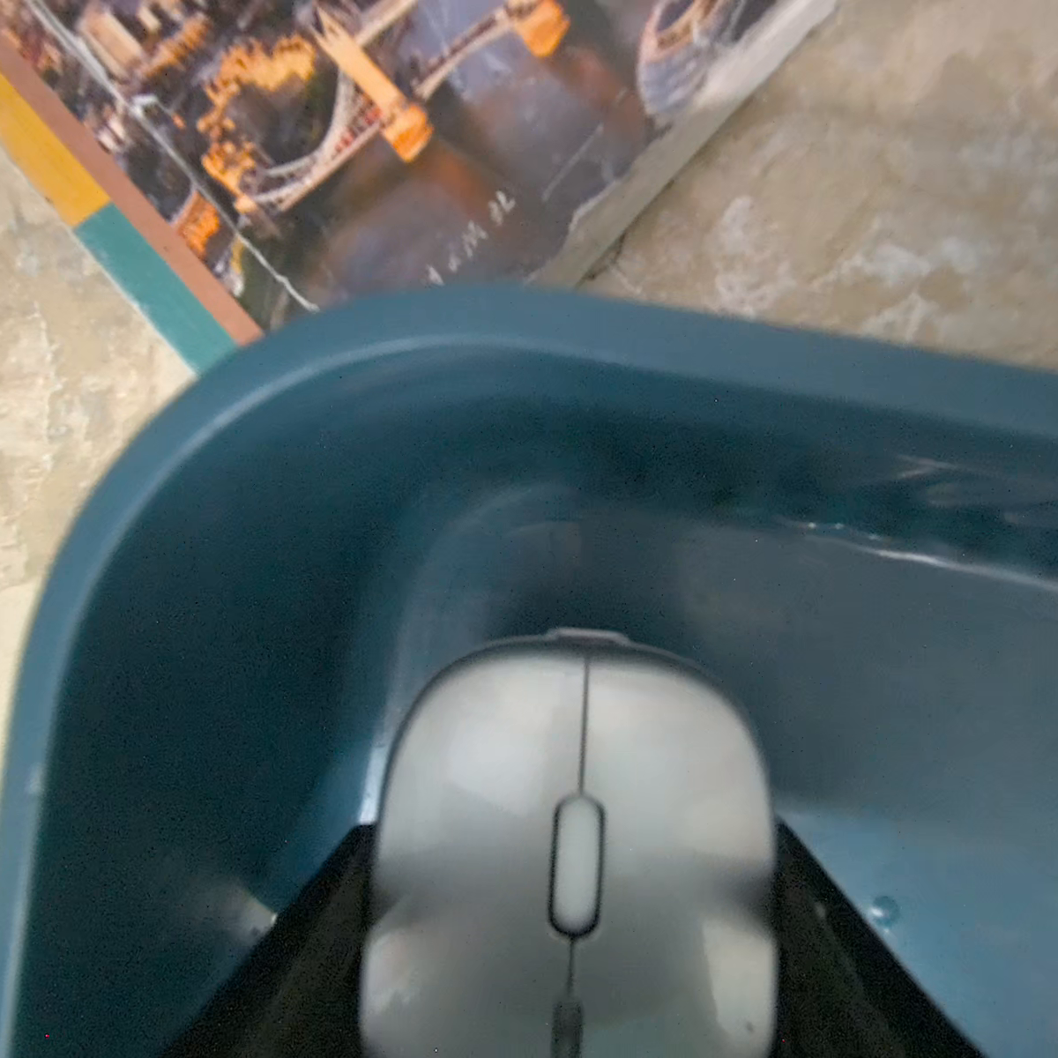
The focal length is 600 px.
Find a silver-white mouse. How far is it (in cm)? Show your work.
Position in the image: (571, 909)
Opposite edges: (376, 845), (773, 845)
Apparent span = 773 − 376 = 397 px
True span ≈ 5.1 cm
Depth = focal length × true span / apparent span = 600 × 5.1 / 397 = 7.7 cm
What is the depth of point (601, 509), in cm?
11.8
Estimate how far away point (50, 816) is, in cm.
6.8
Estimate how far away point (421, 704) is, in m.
0.081
